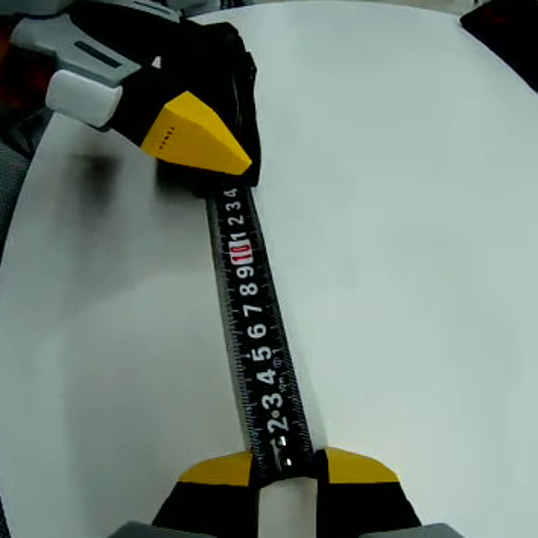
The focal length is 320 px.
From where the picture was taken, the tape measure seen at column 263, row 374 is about 12 cm away.
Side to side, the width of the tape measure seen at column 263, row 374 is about 2 cm.
